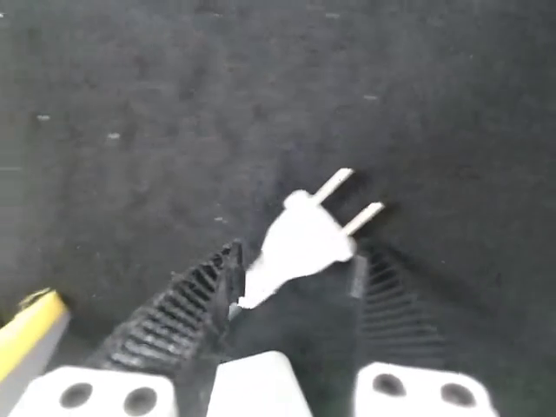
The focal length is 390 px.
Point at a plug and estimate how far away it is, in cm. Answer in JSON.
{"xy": [305, 240], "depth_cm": 11.7}
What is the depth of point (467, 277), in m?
0.111
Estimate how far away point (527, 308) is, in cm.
10.8
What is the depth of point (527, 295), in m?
0.108
